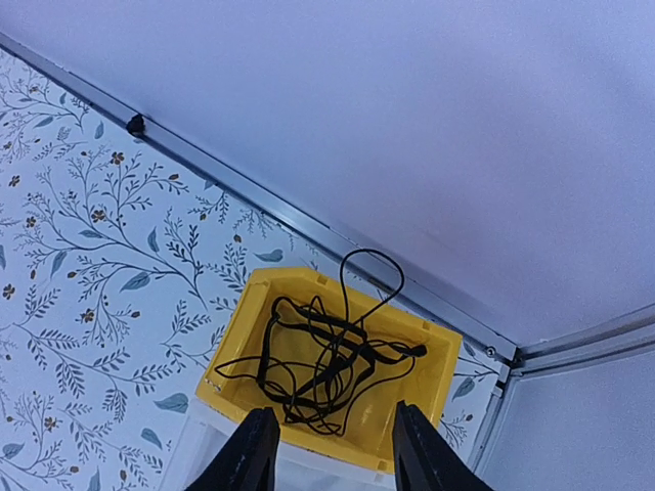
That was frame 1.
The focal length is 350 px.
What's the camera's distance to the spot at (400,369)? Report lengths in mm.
About 307 mm.

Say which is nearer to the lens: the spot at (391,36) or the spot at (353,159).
The spot at (391,36).

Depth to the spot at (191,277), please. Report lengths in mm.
About 311 mm.

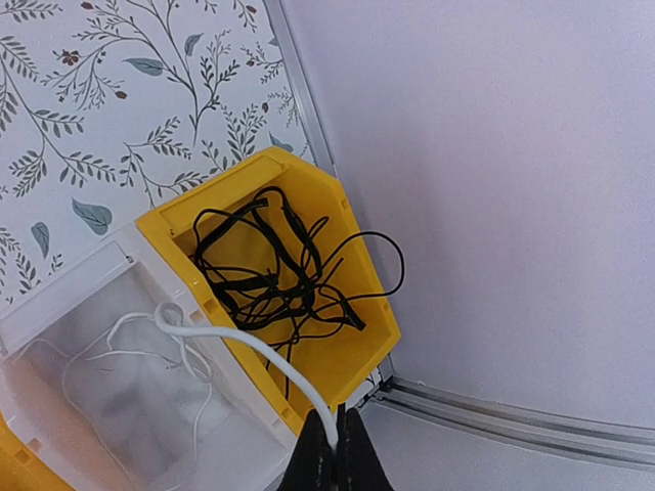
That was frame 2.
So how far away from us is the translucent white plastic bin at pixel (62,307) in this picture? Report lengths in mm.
About 145 mm.

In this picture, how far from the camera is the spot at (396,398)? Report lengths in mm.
About 407 mm.

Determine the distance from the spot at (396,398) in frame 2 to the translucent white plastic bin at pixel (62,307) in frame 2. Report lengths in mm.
About 382 mm.

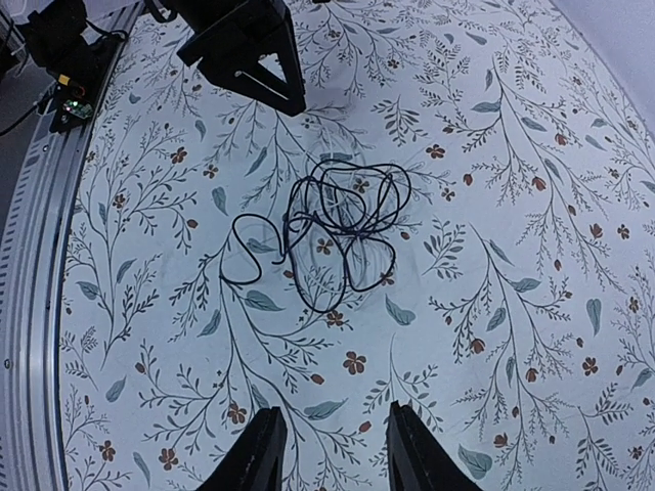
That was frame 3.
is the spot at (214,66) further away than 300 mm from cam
No.

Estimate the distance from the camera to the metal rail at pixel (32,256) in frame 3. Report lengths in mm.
About 292 mm.

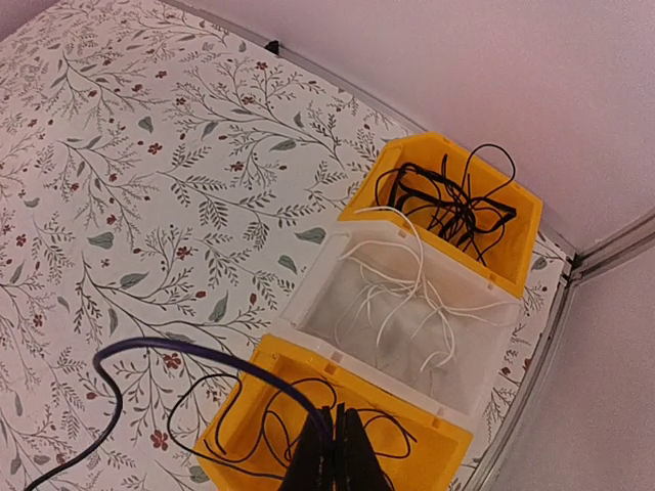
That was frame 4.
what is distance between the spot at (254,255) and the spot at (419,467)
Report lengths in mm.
About 244 mm.

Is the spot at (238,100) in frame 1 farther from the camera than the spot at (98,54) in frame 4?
No.

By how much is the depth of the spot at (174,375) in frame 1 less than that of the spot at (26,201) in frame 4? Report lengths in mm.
45 mm.

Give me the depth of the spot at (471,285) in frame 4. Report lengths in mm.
About 269 mm.

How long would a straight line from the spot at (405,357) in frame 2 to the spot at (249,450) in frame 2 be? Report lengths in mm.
About 247 mm.

